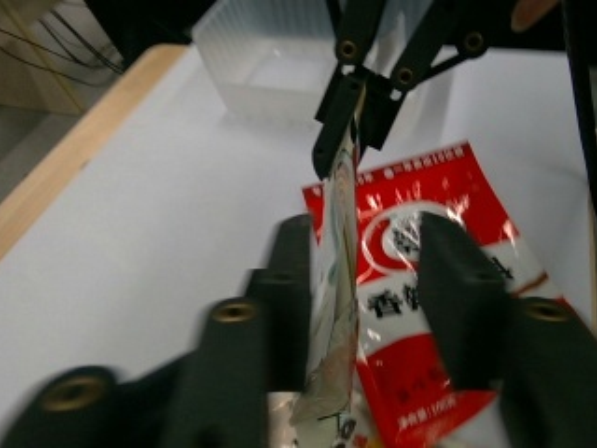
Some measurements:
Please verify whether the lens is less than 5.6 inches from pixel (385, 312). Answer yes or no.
no

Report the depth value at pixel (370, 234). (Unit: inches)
13.3 inches

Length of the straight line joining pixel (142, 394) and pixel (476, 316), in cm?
6.0 centimetres

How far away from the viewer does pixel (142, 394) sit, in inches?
2.6 inches

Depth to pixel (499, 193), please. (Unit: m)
0.341 metres

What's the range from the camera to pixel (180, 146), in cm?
45.1 centimetres

